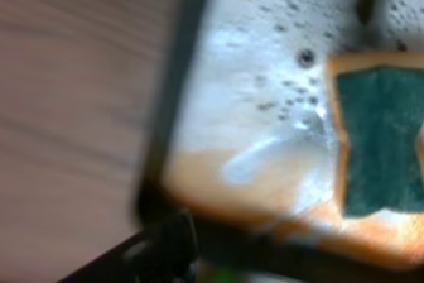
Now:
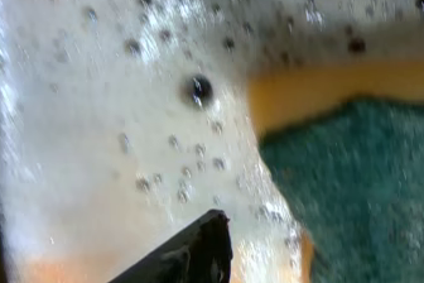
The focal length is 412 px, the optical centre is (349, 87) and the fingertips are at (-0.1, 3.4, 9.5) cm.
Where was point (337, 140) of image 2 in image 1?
[369, 84]
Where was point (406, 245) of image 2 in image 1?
[398, 152]
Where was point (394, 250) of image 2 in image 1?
[391, 155]
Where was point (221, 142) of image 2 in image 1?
[313, 88]
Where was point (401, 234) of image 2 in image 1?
[396, 144]
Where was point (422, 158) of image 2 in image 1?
[410, 98]
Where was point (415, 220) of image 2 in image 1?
[404, 136]
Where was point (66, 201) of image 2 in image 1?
[216, 114]
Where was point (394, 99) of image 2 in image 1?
[399, 66]
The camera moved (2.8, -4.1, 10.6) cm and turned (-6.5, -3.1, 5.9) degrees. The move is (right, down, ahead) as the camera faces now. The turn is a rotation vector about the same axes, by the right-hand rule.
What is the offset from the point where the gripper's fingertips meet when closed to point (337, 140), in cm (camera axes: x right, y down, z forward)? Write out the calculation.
Same point in image 1: (369, 84)
Lens distortion: small
Corrected for the turn = (369, 84) rotated by (6.5, 3.1, -5.9) degrees = (389, 34)
Disparity in y = 34 - 140 = -106 px
Pixels from centre = 34 - 87 = -53 px
Depth = (focal length × move down - pixels from centre × move ahead) / disparity = (412 × (-4.1) - (-53) × 10.6) / (-106) = (-1689.2 - (-561.8)) / (-106) = -1127.4 / (-106) = 10.6 cm
Right of the camera = (x - centre x) × depth / focal length = (337 - 349) × 10.6 / 412 = -0.3 cm
Down from the camera = (y - centre y) × depth / focal length = (140 - 87) × 10.6 / 412 = 1.4 cm
Offset = (right, down, depth) - fingertips = (-0.3, 1.4, 10.6) - (-0.1, 3.4, 9.5) = (-0.2, -2.0, 1.1) cm
Between the fingers? no
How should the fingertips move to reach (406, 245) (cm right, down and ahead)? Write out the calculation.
Same point in image 1: (398, 152)
Lens distortion: small
Corrected for the turn = (398, 152) rotated by (6.5, 3.1, -5.9) degrees = (424, 99)
Disparity in y = 99 - 245 = -146 px
Pixels from centre = 99 - 87 = 12 px
Depth = (focal length × move down - pixels from centre × move ahead) / disparity = (412 × (-4.1) - 12 × 10.6) / (-146) = (-1689.2 - 127.2) / (-146) = -1816.4 / (-146) = 12.4 cm
Right of the camera = (x - centre x) × depth / focal length = (406 - 349) × 12.4 / 412 = 1.7 cm
Down from the camera = (y - centre y) × depth / focal length = (245 - 87) × 12.4 / 412 = 4.8 cm
Offset = (right, down, depth) - fingertips = (1.7, 4.8, 12.4) - (-0.1, 3.4, 9.5) = (1.8, 1.4, 2.9) cm
Between the fingers? no
